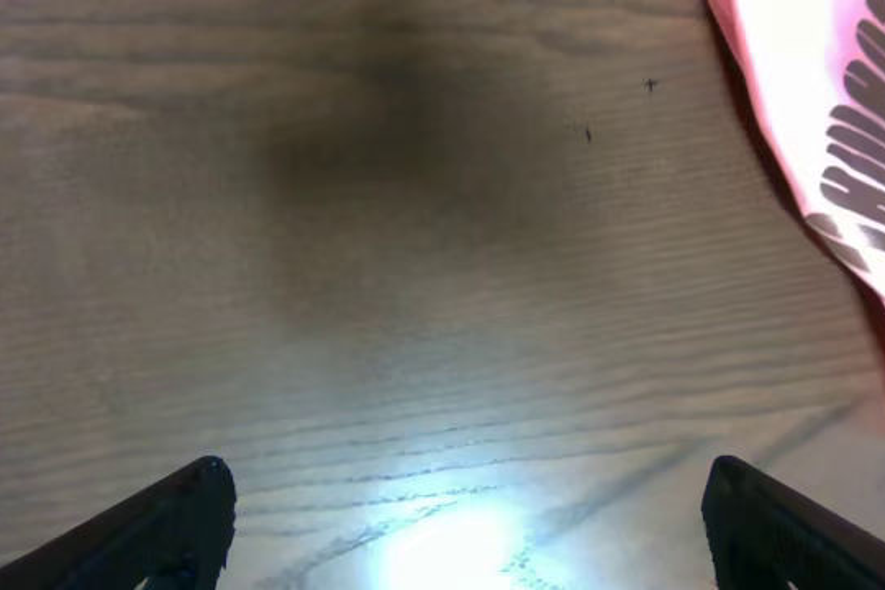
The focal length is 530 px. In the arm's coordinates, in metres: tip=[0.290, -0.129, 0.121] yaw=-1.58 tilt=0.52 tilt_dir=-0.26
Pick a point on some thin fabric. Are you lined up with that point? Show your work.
Thin fabric: at (859, 66)
Spot straight below the gripper: (415, 389)
Offset right in the image ≈ 0.207 m
Offset up in the image ≈ 0.152 m
Image right, in the arm's axes = (cos(yaw), sin(yaw)) = (cos(-1.58), sin(-1.58)) = (-0.009, -1.000)
Image up, in the arm's axes = (-sin(yaw), cos(yaw)) = (1.000, -0.009)
Move = offset right * image right + offset up * image up = 0.207 * (-0.009, -1.000) + 0.152 * (1.000, -0.009) = (0.150, -0.208) m
Goal = tip + move = (0.290, -0.129) + (0.150, -0.208) = (0.440, -0.337) m
Length of the move = sqrt(0.150^2 + (-0.208)^2) = 0.256 m
Lined up (within 0.02 m)? 0.256 >= 0.02, so no
